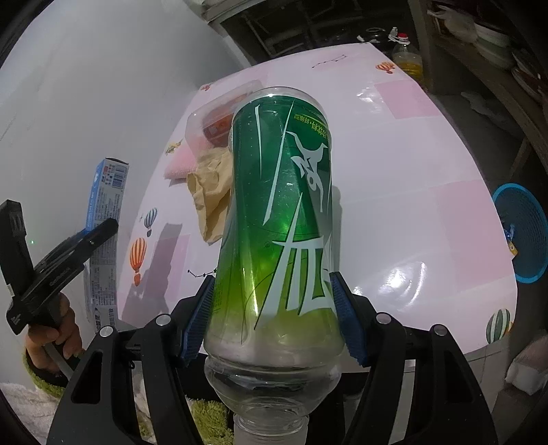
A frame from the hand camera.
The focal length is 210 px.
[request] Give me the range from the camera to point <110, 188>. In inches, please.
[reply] 7.0 in
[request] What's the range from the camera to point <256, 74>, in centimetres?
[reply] 44.4 cm
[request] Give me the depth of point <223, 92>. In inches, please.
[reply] 18.8 in
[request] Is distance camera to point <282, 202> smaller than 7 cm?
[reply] No
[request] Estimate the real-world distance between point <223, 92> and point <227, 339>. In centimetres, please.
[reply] 58.5 cm
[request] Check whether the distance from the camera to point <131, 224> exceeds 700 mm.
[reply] No
